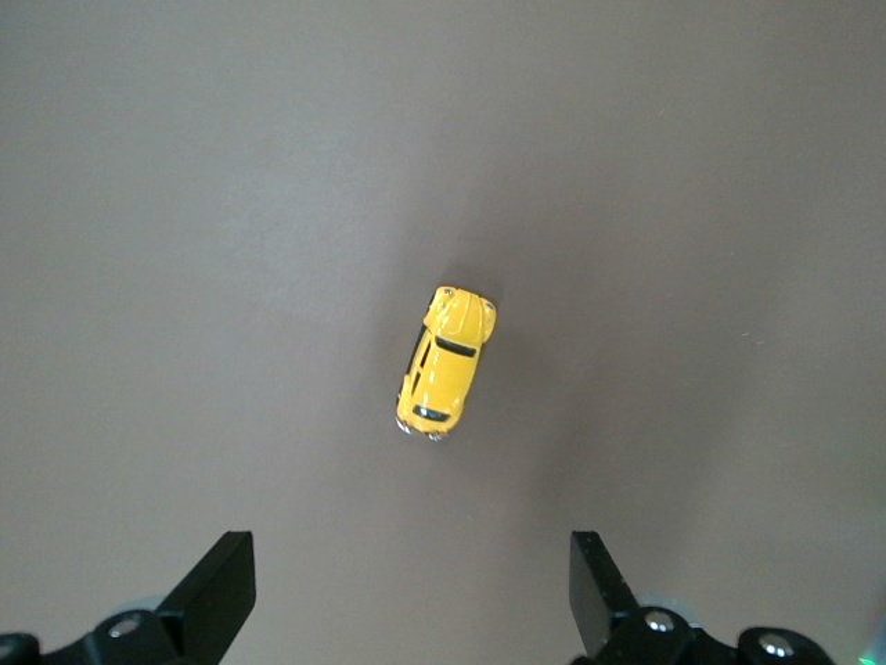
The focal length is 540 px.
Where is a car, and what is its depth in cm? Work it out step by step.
Position in the image: (443, 363)
Edges: (418, 431), (471, 291)
Size in pixels = sqrt((471 - 418)**2 + (431 - 291)**2) = 150 px
Real size ~ 10.6 cm
Depth = focal length * real size / size in pixels = 540 * 10.6 / 150 = 38.2 cm
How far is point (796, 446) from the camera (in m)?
0.454
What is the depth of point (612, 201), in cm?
40.1
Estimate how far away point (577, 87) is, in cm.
38.4
